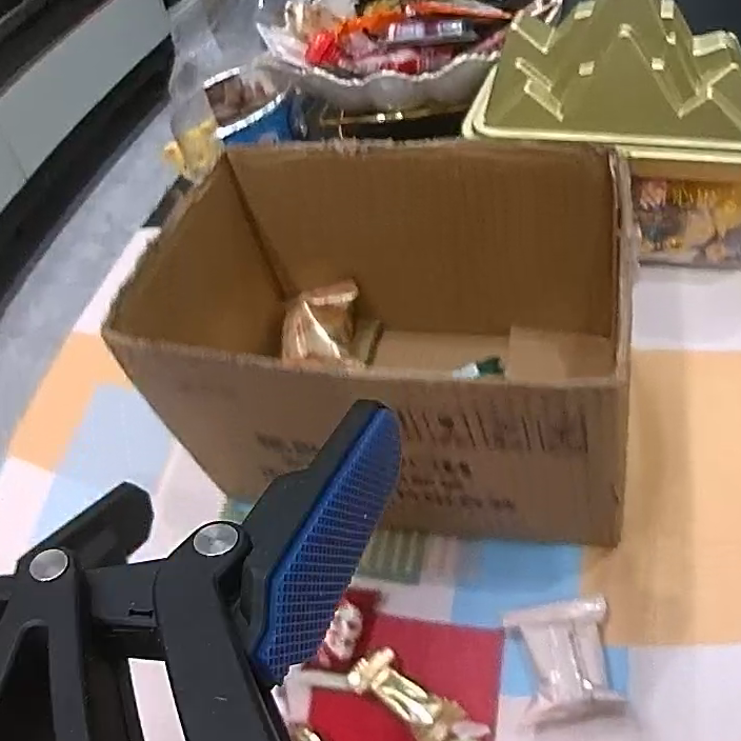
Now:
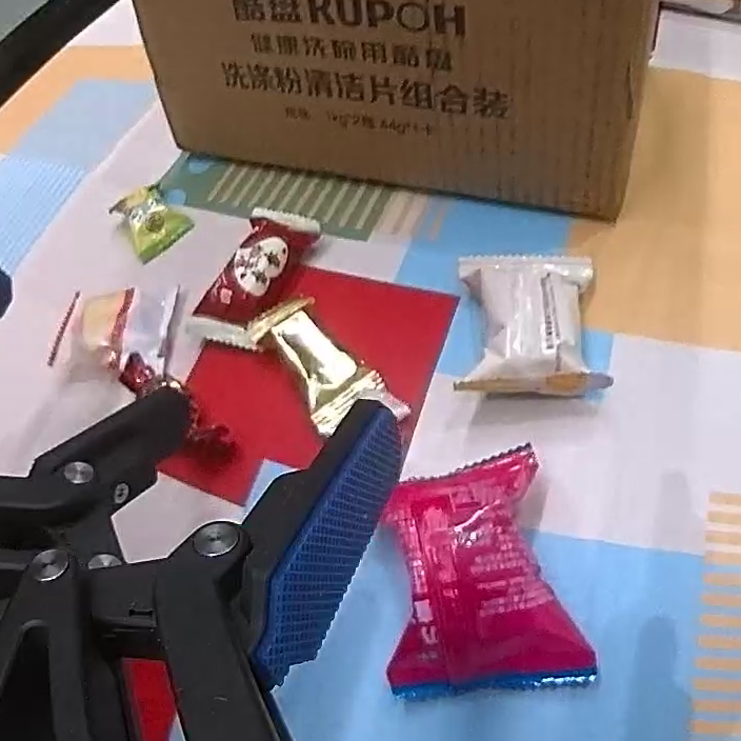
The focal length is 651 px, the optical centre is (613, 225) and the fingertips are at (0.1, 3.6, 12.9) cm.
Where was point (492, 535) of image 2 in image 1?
out of view
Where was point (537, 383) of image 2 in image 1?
[579, 713]
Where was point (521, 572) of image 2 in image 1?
out of view
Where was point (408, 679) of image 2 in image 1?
out of view
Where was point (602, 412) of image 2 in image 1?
[628, 711]
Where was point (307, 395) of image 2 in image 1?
[409, 727]
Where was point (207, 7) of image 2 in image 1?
[230, 436]
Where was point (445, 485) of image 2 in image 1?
out of view
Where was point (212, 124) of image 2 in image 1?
[253, 487]
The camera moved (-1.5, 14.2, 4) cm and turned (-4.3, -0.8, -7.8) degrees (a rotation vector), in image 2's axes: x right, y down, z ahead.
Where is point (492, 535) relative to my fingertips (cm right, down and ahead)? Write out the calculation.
Match in image 1: out of view, so can't triangulate
Estimated depth ≈ 15.4 cm
Right of the camera ≈ -3.2 cm
Down from the camera ≈ 8.1 cm
From the fingertips = (right, down, depth) - fingertips = (-3.2, 8.1, 15.4) - (0.1, 3.6, 12.9) = (-3.3, 4.5, 2.5) cm
Between the fingers? no
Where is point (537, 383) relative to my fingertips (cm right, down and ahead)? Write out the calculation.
Match in image 1: (579, 713)
Lens distortion: too large to triangulate
Estimated depth ≈ 20.4 cm
Right of the camera ≈ -2.5 cm
Down from the camera ≈ 5.1 cm
From the fingertips = (right, down, depth) - fingertips = (-2.5, 5.1, 20.4) - (0.1, 3.6, 12.9) = (-2.6, 1.5, 7.5) cm
Between the fingers? no
